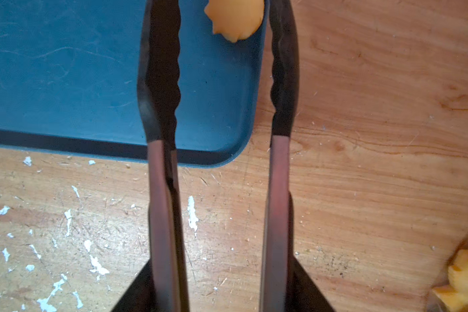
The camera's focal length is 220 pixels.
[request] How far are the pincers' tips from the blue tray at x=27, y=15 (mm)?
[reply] 211
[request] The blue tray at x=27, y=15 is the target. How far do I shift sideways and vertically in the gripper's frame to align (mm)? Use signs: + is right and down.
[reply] (-148, -89)
